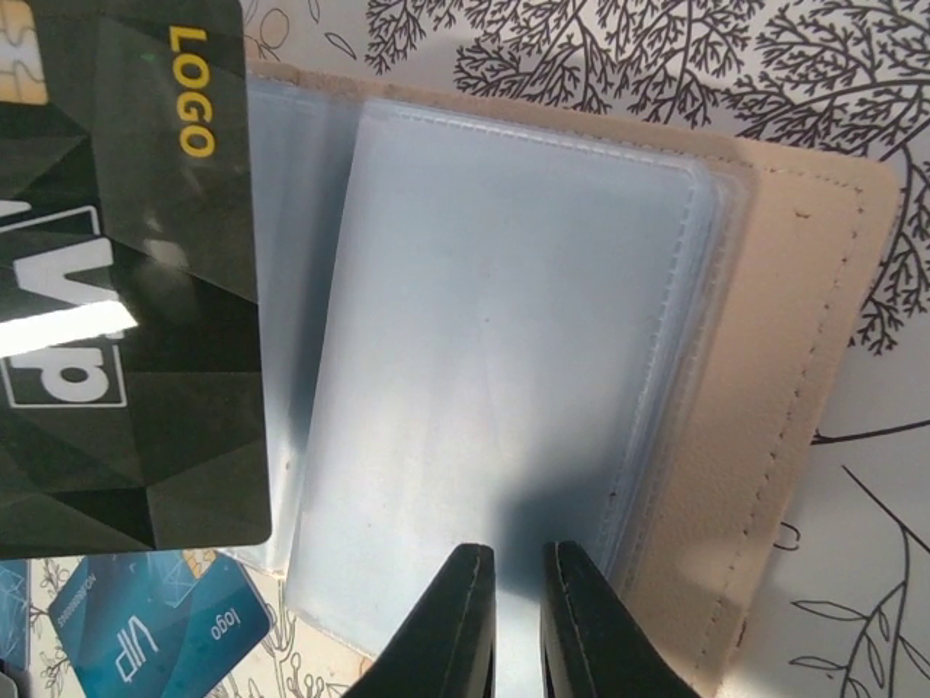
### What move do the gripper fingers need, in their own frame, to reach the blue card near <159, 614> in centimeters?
9.5cm left / 5.8cm down / 4.2cm forward

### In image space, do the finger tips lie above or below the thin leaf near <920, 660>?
above

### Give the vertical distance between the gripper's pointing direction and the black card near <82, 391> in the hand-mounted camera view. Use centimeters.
2.8cm up

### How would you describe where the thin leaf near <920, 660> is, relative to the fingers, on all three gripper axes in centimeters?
5.2cm right / 0.0cm down / 1.4cm back

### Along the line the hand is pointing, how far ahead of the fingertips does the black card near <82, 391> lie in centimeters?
~0.6cm

